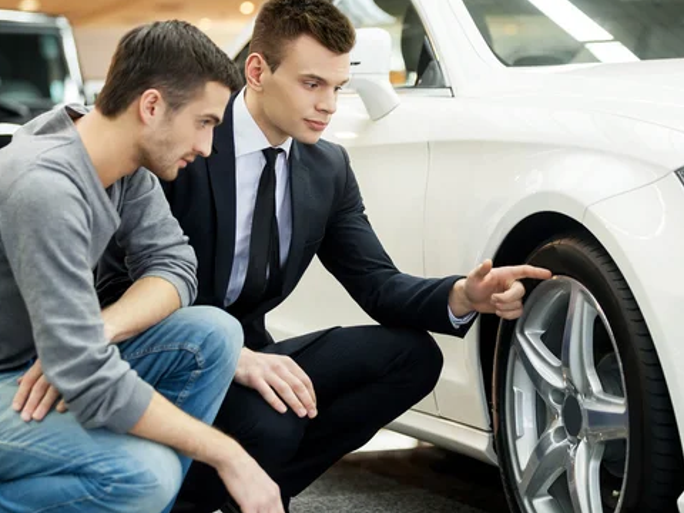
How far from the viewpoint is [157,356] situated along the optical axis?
8.56 ft

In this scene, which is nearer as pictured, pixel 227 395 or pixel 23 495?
pixel 23 495

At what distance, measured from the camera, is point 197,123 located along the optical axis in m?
2.43

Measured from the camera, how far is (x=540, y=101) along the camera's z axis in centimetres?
291

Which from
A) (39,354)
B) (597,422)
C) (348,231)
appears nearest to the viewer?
(39,354)

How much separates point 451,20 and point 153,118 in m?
1.26

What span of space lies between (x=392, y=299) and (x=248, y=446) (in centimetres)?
49

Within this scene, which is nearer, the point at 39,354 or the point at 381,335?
the point at 39,354

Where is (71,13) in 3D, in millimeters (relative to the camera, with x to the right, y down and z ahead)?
(-5272, -4743, 27349)

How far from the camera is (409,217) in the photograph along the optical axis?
3.30 meters

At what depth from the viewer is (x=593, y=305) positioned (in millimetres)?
2689

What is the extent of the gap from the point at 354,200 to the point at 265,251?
0.92 ft

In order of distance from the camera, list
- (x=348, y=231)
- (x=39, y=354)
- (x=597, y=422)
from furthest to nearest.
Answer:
(x=348, y=231)
(x=597, y=422)
(x=39, y=354)

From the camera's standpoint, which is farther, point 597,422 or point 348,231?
point 348,231

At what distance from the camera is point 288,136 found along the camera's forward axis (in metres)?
3.11

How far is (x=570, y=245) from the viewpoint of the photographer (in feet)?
8.87

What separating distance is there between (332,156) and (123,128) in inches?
34.1

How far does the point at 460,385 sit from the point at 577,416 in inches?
16.9

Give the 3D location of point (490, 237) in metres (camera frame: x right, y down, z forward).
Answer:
(0.31, -0.04, 2.97)

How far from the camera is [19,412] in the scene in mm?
2389

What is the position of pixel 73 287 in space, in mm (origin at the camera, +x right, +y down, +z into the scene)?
(-429, 49, 2239)

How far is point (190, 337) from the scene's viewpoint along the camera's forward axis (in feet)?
8.56

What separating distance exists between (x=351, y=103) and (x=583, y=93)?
1022mm
